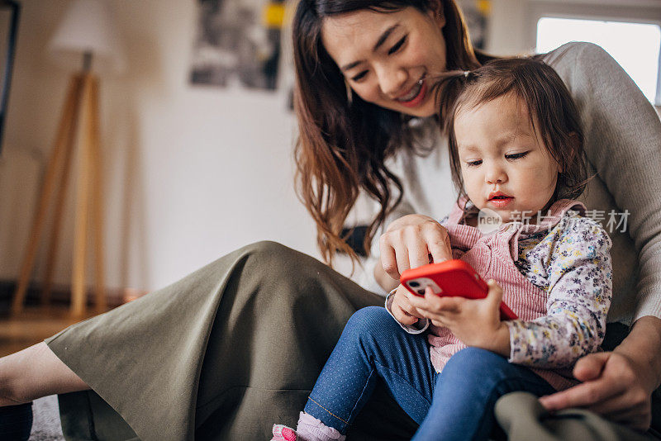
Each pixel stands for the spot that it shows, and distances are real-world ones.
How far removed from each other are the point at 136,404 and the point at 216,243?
7.81 ft

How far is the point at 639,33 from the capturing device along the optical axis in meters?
3.22

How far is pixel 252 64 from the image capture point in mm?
3137

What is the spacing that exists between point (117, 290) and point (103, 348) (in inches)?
99.2

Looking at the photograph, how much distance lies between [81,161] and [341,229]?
226 cm

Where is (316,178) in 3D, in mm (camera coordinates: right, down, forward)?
(-33, -101, 1291)

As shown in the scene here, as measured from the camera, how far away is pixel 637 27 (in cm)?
322

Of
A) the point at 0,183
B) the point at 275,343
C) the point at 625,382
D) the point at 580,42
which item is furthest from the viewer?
the point at 0,183

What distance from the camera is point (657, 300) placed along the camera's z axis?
0.79 meters

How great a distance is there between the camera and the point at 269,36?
10.3ft

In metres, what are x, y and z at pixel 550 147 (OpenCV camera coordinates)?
(0.34, -0.11, 0.83)

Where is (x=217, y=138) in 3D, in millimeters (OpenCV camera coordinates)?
(-664, -484, 3141)

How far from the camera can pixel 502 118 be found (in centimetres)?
82

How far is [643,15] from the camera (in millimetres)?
3205

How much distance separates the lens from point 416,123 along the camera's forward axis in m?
1.40

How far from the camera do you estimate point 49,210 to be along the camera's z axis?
314cm

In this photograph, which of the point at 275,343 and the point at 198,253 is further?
the point at 198,253

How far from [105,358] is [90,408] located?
0.44 feet

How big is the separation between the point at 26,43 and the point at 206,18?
41.7 inches

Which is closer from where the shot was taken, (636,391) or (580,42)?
(636,391)

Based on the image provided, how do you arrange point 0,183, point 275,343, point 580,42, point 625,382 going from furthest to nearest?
1. point 0,183
2. point 580,42
3. point 275,343
4. point 625,382

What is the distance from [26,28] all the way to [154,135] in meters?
0.97

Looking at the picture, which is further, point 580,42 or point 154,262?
point 154,262
